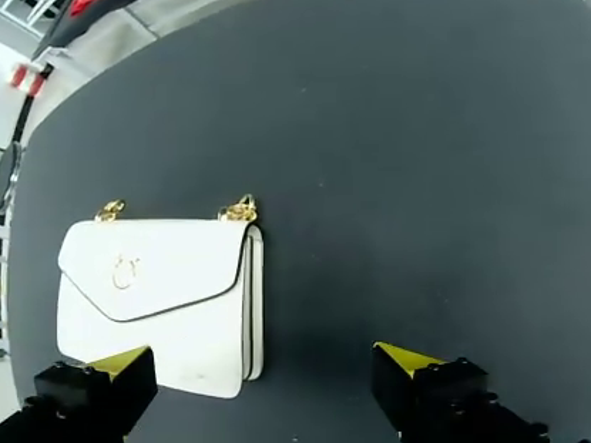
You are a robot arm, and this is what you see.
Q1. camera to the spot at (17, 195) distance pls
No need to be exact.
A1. approx. 46 centimetres

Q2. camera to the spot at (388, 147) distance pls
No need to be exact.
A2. approx. 25 centimetres

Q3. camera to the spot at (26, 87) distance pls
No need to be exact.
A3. approx. 211 centimetres

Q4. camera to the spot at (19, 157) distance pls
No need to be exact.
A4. approx. 96 centimetres

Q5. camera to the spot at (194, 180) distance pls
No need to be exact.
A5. approx. 30 centimetres

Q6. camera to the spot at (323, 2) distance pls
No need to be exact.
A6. approx. 31 centimetres

